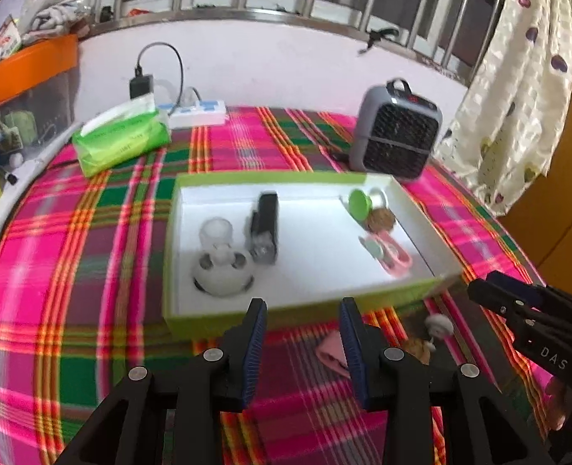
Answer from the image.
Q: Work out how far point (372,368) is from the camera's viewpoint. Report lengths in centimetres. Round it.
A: 7
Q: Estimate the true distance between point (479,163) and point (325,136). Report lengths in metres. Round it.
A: 0.55
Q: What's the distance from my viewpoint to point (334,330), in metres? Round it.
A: 0.18
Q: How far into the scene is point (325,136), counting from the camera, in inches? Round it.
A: 17
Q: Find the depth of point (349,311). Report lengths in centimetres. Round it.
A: 10
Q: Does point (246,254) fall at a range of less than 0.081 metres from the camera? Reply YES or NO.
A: NO.
